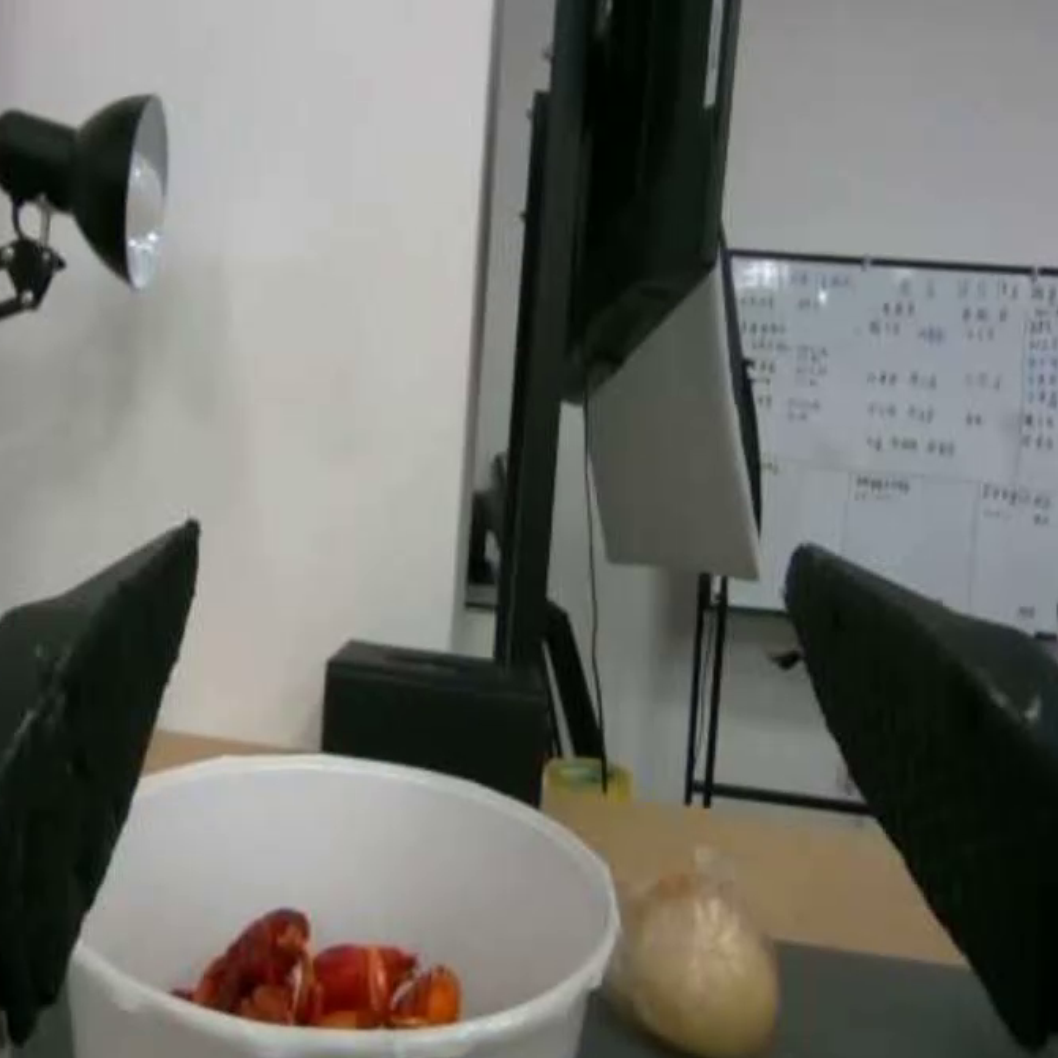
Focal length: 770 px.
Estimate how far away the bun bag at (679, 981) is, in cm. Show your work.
Real size ~ 8.5 cm
Opposite edges: (624, 1014), (763, 932)
Size in the image = sqrt((763 - 624)**2 + (1014 - 932)**2) = 161 px
Distance = focal length * real size / size in the image = 770 * 8.5 / 161 = 40.7 cm
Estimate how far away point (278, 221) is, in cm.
80.7
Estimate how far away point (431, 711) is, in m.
0.678
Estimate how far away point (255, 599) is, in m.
0.823
